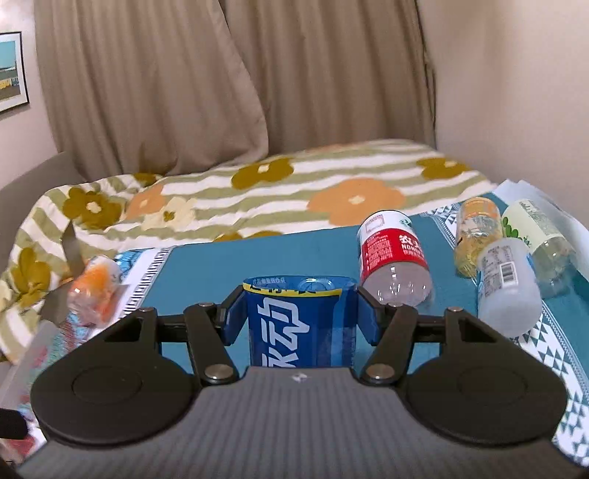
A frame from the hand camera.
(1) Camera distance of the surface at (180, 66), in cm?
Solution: 109.7
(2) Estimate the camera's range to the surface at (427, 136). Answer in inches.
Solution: 50.4
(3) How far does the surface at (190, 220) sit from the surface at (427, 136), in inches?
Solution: 47.4
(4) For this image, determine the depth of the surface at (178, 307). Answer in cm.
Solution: 28.7
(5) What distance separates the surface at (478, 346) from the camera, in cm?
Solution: 5.8
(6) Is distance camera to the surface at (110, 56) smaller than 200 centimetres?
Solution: yes
